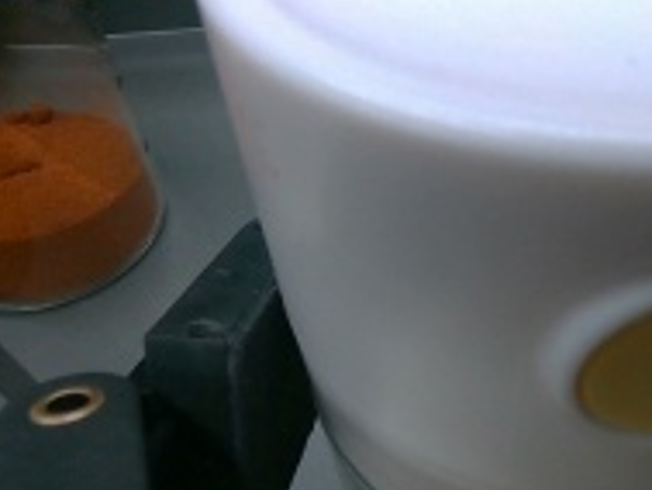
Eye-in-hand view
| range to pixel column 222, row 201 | 0.209 m |
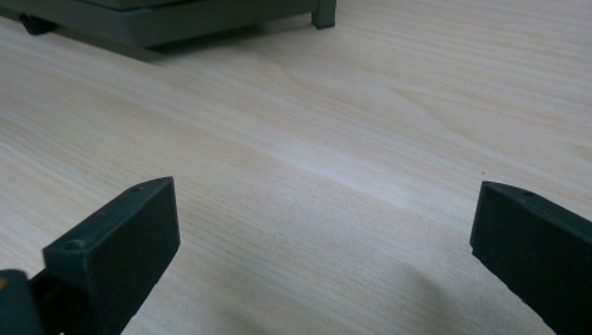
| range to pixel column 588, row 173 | 0.073 m |
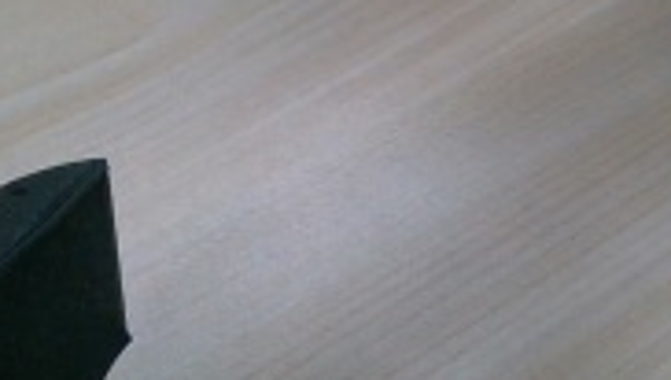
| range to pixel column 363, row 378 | 0.085 m |
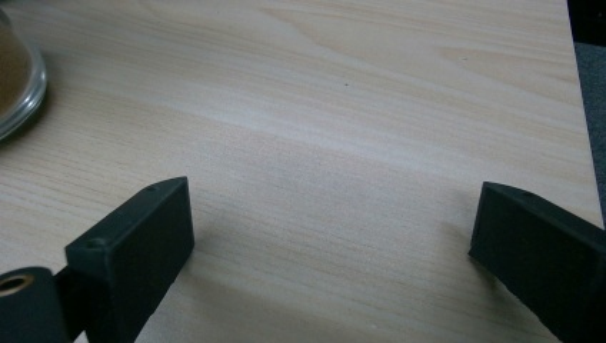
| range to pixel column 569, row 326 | 0.037 m |
